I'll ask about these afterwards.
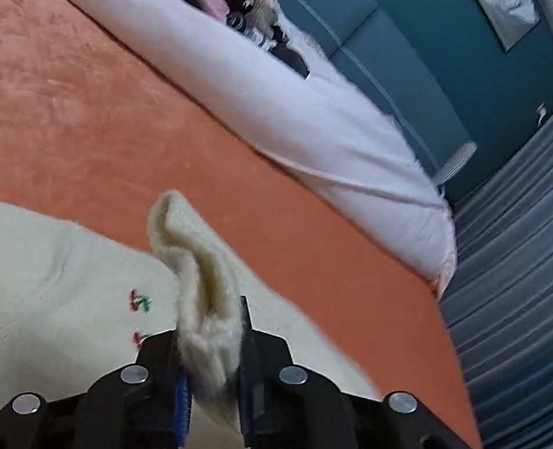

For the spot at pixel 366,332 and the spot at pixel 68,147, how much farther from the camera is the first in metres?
about 0.294 m
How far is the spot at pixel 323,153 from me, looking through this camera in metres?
about 0.763 m
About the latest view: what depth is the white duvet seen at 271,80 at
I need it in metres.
about 0.650 m
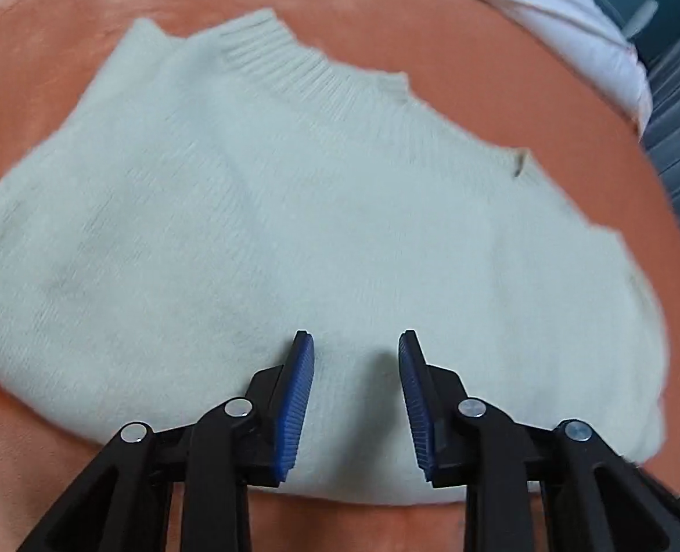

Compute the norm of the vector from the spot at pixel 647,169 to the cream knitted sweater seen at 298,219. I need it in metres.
about 1.243 m
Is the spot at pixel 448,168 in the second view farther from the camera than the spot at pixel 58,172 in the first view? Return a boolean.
false
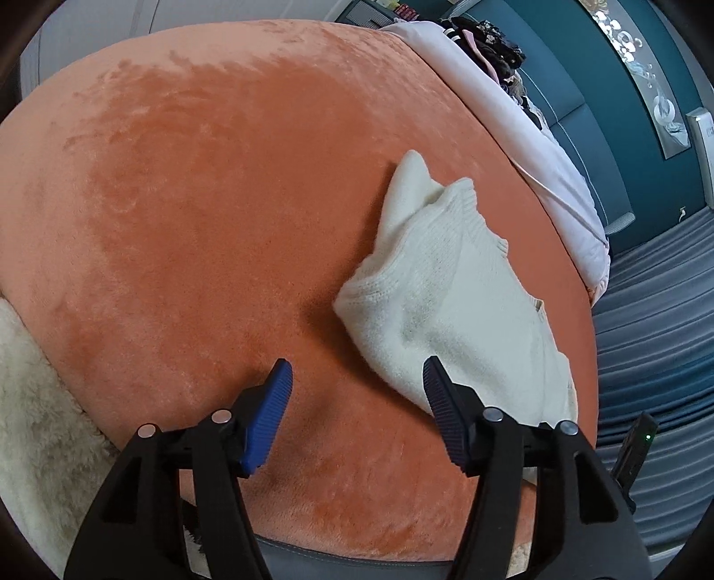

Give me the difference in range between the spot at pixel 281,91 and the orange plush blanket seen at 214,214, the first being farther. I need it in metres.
about 0.064 m
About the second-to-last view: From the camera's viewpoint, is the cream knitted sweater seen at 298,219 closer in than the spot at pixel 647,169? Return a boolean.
true
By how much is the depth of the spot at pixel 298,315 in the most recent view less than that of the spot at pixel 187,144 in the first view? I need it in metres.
0.352 m
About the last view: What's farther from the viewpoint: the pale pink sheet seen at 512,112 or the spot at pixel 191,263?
the pale pink sheet seen at 512,112
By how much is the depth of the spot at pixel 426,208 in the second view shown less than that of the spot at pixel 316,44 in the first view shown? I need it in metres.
1.045 m
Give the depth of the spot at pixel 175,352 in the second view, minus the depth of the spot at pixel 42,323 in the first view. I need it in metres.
-0.064 m
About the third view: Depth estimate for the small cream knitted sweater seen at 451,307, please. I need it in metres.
about 0.177 m
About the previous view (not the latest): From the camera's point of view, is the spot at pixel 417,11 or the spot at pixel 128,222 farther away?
the spot at pixel 417,11
